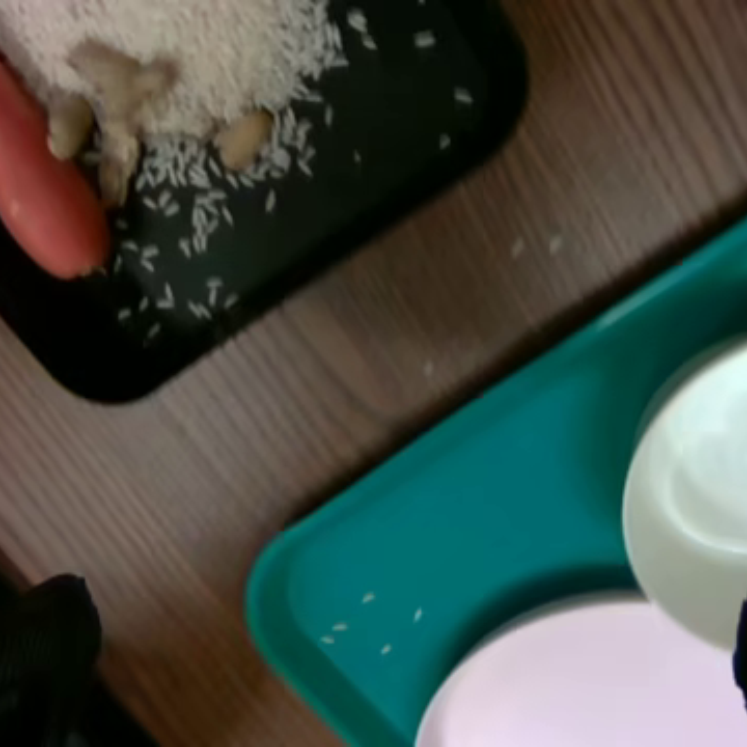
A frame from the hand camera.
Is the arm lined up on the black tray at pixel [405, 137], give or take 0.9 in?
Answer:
No.
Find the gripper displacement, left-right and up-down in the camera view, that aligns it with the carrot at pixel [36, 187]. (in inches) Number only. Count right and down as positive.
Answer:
(-5.0, -1.2)
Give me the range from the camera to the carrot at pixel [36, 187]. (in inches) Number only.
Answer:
8.7
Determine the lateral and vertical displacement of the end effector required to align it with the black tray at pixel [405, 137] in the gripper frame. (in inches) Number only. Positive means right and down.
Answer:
(-0.2, -1.7)
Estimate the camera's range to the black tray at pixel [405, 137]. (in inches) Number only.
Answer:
9.2
